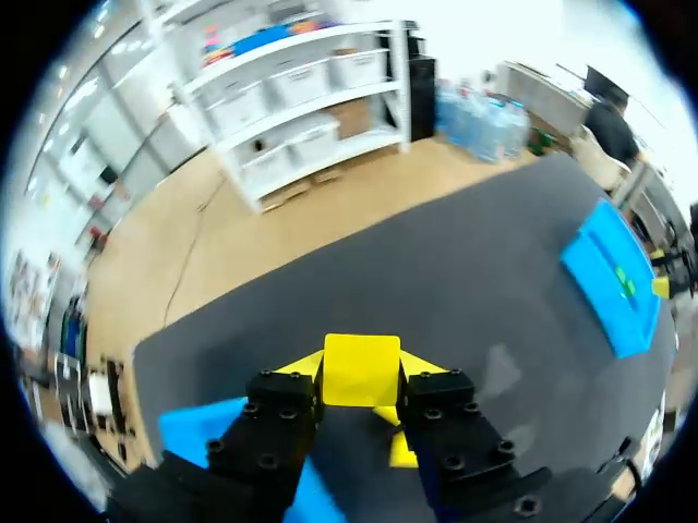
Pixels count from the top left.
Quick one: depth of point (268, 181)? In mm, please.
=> 1250 millimeters
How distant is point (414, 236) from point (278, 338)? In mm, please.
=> 222 millimeters
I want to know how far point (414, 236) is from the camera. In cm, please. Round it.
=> 31 centimeters
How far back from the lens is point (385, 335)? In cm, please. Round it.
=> 25 centimeters
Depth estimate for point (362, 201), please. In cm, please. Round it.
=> 132 centimeters
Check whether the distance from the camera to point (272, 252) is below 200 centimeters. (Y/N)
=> Y
